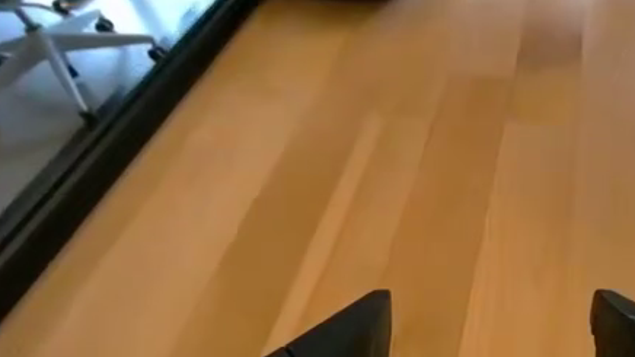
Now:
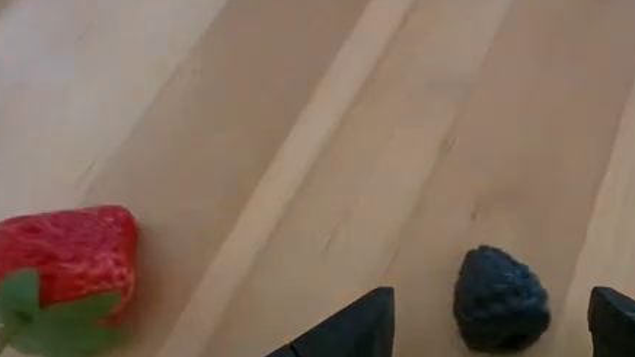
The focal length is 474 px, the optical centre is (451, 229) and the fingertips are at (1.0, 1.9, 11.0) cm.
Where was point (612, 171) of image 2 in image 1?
[471, 310]
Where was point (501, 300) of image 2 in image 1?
out of view
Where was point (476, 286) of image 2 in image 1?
out of view
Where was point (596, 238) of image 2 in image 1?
[465, 352]
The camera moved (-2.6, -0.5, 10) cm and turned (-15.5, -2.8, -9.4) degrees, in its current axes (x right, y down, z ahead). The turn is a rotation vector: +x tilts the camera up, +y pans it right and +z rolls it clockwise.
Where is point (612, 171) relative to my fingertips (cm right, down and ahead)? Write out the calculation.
Match in image 1: (471, 310)
Lens distortion: small
With the camera's turn undone = (471, 310) rotated by (15.5, 2.8, 9.4) degrees = (491, 185)
Disparity in x = 491 - 612 = -121 px
Pixels from centre = 491 - 451 = 40 px
Depth = (focal length * move right - pixels from centre * move ahead) / disparity = (474 * (-2.6) - 40 * 10) / (-121) = (-1232.4 - 400) / (-121) = -1632.4 / (-121) = 13.5 cm
Right of the camera = (x - centre x) * depth / focal length = (612 - 451) * 13.5 / 474 = 4.6 cm
Down from the camera = (y - centre y) * depth / focal length = (171 - 229) * 13.5 / 474 = -1.7 cm
Offset = (right, down, depth) - fingertips = (4.6, -1.7, 13.5) - (1.0, 1.9, 11.0) = (3.6, -3.6, 2.5) cm
Between the fingers? no
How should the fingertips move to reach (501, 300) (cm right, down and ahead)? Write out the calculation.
Match in image 1: out of view, so can't triangulate
Estimated depth ≈ 10.8 cm
Right of the camera = (x - centre x) * depth / focal length = (501 - 451) * 10.8 / 474 = 1.1 cm
Down from the camera = (y - centre y) * depth / focal length = (300 - 229) * 10.8 / 474 = 1.6 cm
Offset = (right, down, depth) - fingertips = (1.1, 1.6, 10.8) - (1.0, 1.9, 11.0) = (0.1, -0.3, -0.2) cm
Between the fingers? yes
